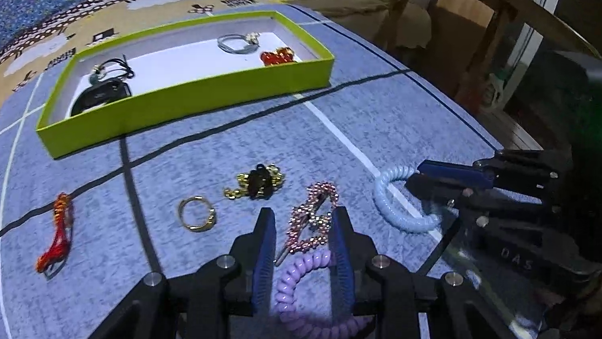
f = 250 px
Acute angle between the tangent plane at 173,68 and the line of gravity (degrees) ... 89
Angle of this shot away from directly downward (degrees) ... 38
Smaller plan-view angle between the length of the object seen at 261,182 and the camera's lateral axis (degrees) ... 21
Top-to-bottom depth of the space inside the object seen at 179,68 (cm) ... 2.9
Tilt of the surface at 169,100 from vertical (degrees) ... 1
